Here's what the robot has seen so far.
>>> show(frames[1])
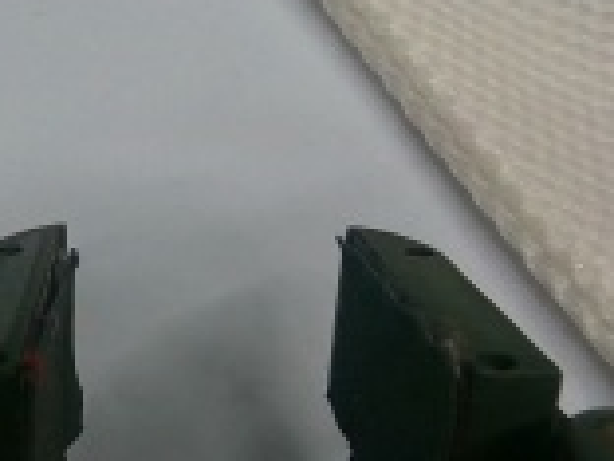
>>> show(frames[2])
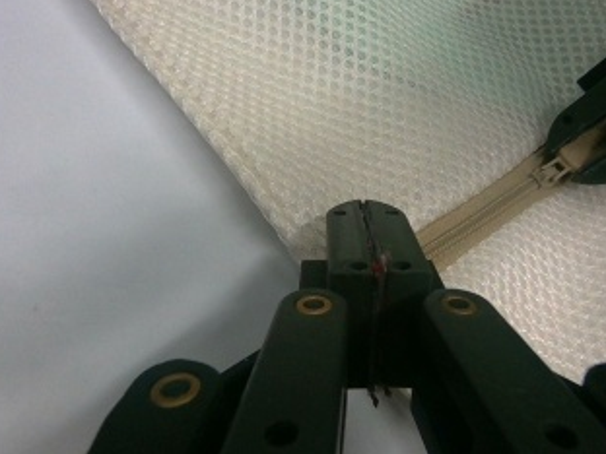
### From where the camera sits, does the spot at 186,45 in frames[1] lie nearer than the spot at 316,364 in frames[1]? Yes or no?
No.

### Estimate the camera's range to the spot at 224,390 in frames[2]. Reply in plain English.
Measured from the camera, the spot at 224,390 in frames[2] is 2.4in away.

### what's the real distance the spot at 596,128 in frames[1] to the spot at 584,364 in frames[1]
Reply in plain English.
Straight-line distance, the spot at 596,128 in frames[1] to the spot at 584,364 in frames[1]: 1.7in.

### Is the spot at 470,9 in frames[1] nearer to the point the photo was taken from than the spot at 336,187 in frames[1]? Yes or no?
No.

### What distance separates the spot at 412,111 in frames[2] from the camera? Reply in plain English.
The camera is separated from the spot at 412,111 in frames[2] by 5.2in.

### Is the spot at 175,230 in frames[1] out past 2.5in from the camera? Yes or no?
Yes.

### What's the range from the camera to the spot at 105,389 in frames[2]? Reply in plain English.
The z-distance from the camera to the spot at 105,389 in frames[2] is 3.7in.

